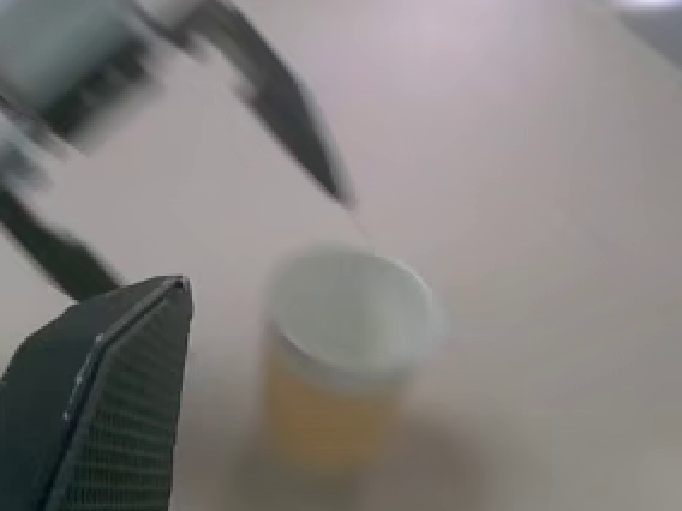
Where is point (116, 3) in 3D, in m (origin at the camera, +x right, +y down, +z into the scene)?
(-0.061, -0.069, 0.257)

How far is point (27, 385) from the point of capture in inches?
2.97

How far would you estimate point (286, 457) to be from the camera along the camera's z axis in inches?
17.02

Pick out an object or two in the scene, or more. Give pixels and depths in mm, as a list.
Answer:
- loose cup [347,353]: 384 mm

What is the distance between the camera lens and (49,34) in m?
0.249

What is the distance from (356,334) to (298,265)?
39 millimetres

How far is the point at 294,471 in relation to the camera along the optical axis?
42.8 centimetres

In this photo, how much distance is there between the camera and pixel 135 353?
0.277ft

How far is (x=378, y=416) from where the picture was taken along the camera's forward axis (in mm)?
404

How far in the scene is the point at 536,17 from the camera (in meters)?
0.909

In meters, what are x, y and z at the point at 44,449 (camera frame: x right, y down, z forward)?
(-0.021, 0.014, 0.069)

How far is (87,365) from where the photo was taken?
77 millimetres
